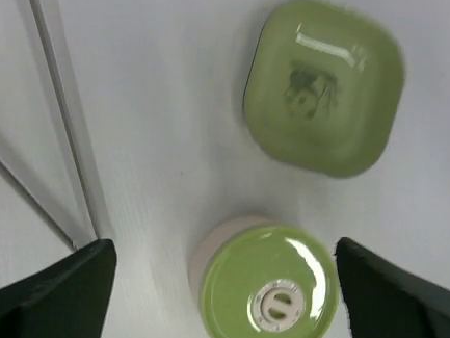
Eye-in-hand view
Advance the TCP 3.6 centimetres along its approach direction: would it remain short of the round green lid at (270, 286)? (Y/N) Y
How far does the round green lid at (270, 286) sit to either side of the jaws? I need it in centimetres. 3.9 centimetres right
How far does the green dish at (325, 76) sit to either side of the jaws? I need it in centimetres. 10.1 centimetres right
Does the TCP fall short of the green dish at (325, 76) after 39 centimetres along its heading? (Y/N) N
